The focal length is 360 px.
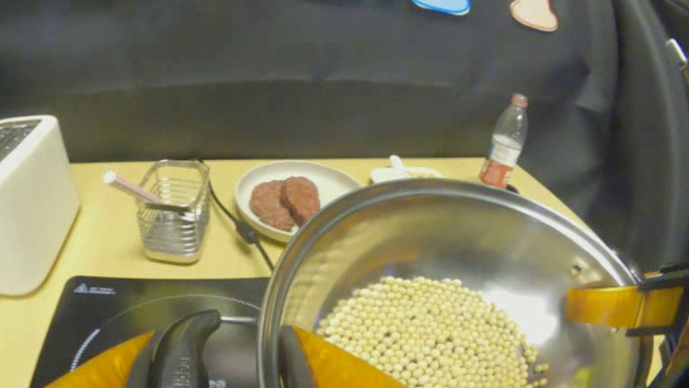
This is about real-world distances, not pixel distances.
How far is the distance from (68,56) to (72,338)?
51.2 cm

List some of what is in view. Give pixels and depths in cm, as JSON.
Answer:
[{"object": "induction cooktop", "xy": [128, 305], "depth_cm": 27.2}]

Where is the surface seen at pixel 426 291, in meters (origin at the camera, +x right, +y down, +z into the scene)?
(0.067, 0.081, 0.254)

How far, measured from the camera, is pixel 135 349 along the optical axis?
0.109m

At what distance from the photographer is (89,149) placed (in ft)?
1.741

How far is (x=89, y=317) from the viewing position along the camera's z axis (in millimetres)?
244

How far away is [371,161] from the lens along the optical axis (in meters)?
0.766

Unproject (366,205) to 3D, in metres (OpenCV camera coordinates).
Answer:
(0.014, 0.008, 0.224)

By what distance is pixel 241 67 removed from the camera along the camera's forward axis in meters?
0.552

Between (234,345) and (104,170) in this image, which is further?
(104,170)

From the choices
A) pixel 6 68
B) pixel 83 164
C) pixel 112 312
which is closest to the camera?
pixel 112 312

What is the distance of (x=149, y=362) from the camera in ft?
0.329

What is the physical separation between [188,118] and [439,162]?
1.876ft

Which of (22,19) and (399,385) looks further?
(22,19)

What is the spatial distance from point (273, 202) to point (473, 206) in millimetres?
345

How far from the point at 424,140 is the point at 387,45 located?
10.58 inches

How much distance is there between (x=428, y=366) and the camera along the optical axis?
0.654 feet

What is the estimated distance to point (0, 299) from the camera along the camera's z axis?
252 mm
